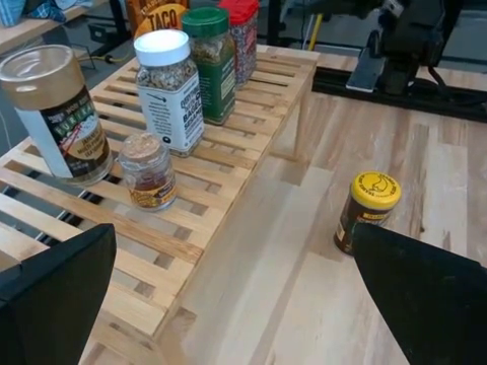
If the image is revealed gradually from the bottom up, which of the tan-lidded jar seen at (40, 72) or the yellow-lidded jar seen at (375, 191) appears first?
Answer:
the yellow-lidded jar
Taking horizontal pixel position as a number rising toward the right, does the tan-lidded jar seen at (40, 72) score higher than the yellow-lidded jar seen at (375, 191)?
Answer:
no
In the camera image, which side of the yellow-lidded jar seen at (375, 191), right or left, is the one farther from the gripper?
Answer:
right
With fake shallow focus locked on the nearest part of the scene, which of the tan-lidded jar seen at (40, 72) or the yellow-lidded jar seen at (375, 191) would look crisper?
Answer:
the tan-lidded jar
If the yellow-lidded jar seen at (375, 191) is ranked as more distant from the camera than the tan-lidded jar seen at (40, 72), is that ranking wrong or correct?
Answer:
correct
